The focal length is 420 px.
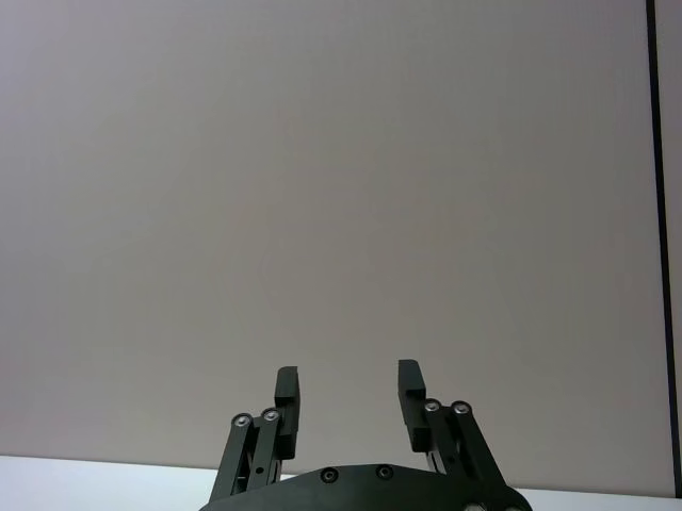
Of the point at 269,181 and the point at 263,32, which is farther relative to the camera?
the point at 269,181

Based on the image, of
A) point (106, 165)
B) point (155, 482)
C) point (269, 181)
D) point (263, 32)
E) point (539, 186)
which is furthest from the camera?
point (155, 482)

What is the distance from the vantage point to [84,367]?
1.571 ft

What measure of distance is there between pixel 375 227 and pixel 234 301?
15.1 centimetres

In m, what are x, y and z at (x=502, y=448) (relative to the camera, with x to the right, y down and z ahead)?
(0.130, 0.154, 0.333)

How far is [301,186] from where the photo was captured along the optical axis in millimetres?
319

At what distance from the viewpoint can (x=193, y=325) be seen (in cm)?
40.3

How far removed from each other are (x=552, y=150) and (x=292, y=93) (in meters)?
0.177

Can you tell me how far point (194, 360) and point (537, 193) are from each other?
343mm

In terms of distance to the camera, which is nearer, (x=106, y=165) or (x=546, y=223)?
(x=546, y=223)

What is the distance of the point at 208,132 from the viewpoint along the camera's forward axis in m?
0.330

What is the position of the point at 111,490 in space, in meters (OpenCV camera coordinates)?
(-0.254, 0.262, 0.463)

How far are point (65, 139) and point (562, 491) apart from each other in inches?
20.39

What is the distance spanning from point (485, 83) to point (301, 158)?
0.135 meters

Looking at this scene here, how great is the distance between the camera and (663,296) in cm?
26.0

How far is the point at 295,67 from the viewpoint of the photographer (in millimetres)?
291

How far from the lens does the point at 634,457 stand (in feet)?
0.980

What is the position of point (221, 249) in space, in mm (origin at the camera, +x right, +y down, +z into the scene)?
(-102, -5, 363)

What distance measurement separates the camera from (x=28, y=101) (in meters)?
0.378

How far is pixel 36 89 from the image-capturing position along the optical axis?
1.216ft

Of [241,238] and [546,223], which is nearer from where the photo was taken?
[546,223]

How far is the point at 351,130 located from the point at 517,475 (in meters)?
0.301

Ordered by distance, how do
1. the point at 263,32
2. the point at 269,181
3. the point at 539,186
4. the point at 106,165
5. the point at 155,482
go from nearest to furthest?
the point at 539,186, the point at 263,32, the point at 269,181, the point at 106,165, the point at 155,482
